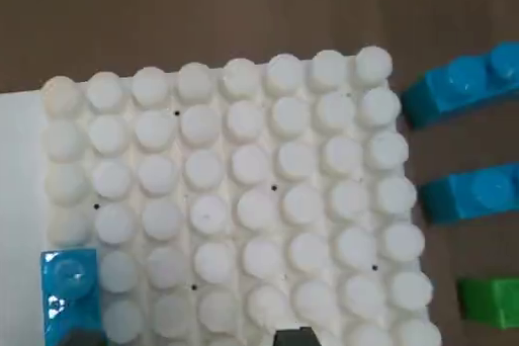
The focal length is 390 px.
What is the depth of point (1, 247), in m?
0.278
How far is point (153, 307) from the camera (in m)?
0.252
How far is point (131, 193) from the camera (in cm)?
26.9
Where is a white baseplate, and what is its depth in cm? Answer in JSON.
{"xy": [247, 186], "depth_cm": 26.9}
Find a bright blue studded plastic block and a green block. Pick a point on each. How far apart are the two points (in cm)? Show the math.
Bright blue studded plastic block: at (471, 82), depth ≈ 25.7 cm
Green block: at (501, 303), depth ≈ 25.1 cm
Offset across the image ≈ 14.6 cm
Depth offset = 25.7 - 25.1 = 0.6 cm
Total distance = √(offset across the image² + depth offset²) = √(14.6² + 0.6²) = 14.6 cm
